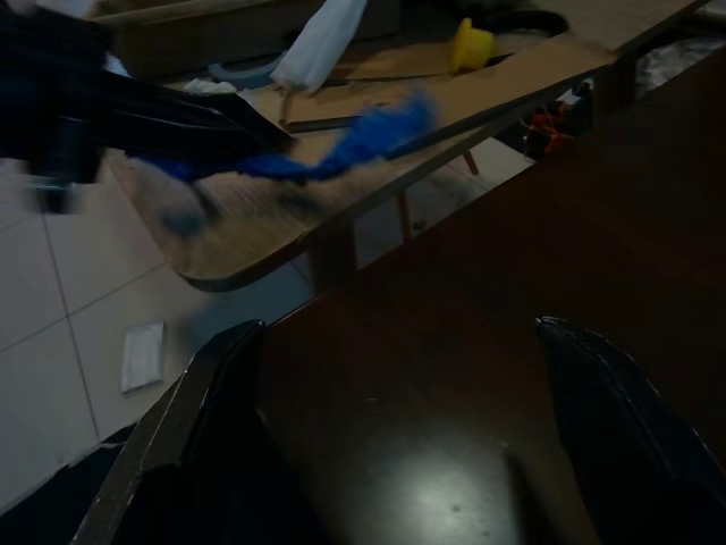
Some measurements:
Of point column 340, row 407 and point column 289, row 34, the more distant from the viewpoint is point column 289, row 34.
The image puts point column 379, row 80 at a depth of twenty-nine centimetres.
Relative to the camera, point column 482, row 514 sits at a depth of thirteen centimetres.
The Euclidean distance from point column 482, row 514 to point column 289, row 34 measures thirty-three centimetres.
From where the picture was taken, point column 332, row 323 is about eighteen centimetres away.
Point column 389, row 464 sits fifteen centimetres from the camera.
